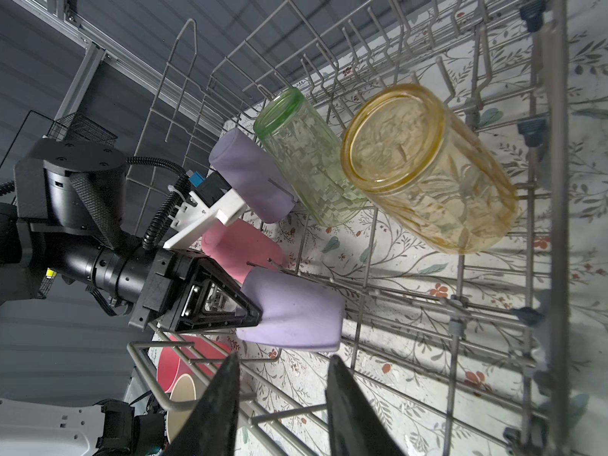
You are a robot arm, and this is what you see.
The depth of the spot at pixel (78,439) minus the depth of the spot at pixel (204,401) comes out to 31.5 cm.
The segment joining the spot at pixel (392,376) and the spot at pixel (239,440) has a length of 26.6 cm.
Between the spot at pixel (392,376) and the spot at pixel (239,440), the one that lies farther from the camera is the spot at pixel (239,440).
